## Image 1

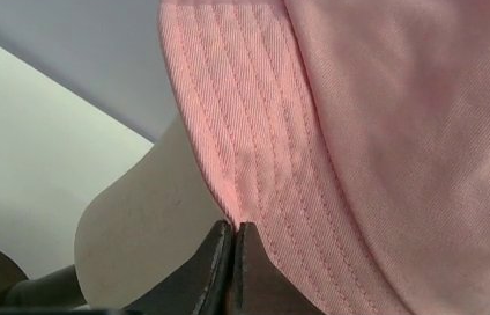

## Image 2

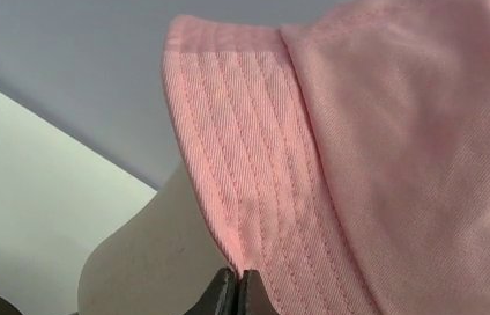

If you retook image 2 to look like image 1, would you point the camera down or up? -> Down
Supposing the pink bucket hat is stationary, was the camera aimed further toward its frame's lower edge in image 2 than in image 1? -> No
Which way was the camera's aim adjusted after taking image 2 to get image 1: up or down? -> Down
